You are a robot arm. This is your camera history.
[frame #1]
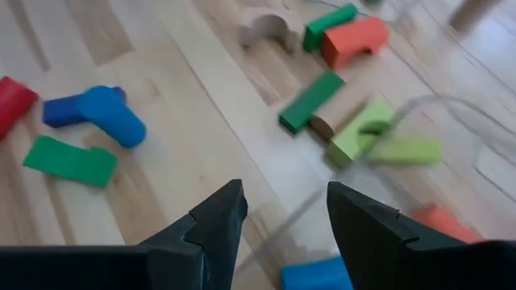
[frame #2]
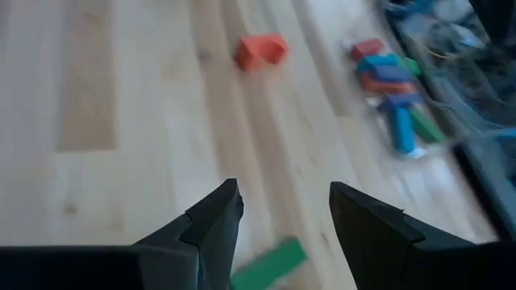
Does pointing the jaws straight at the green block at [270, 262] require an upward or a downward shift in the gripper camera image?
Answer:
down
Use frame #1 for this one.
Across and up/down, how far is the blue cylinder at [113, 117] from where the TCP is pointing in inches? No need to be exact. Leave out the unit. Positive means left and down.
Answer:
(5, 0)
